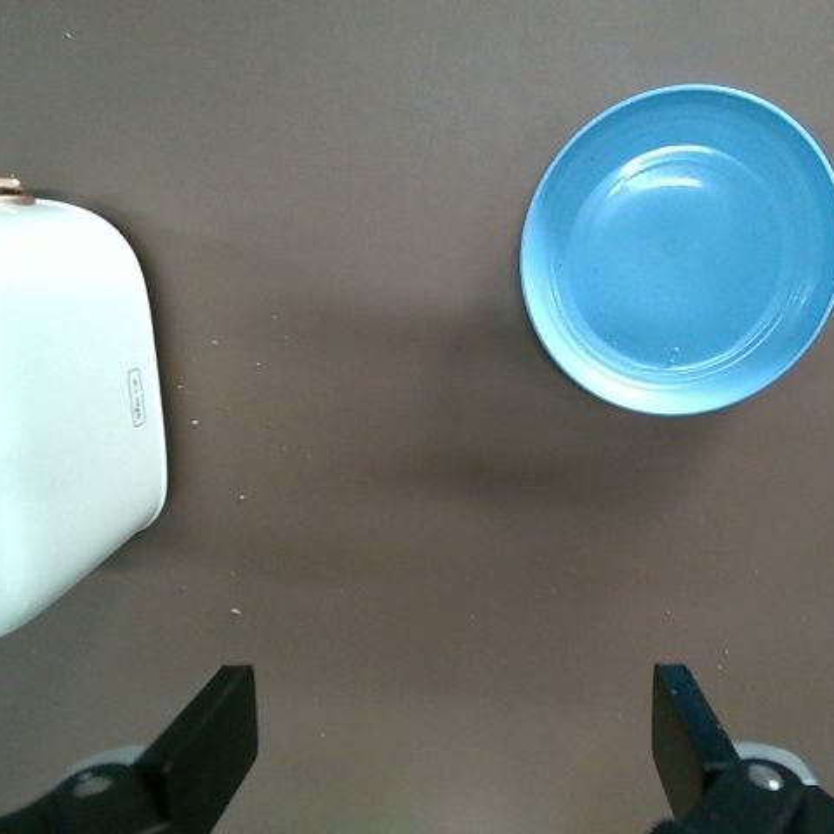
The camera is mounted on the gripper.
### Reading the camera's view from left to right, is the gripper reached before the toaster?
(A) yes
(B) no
B

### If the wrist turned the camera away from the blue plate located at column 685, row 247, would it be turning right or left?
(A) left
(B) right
A

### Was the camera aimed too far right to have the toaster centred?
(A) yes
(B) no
A

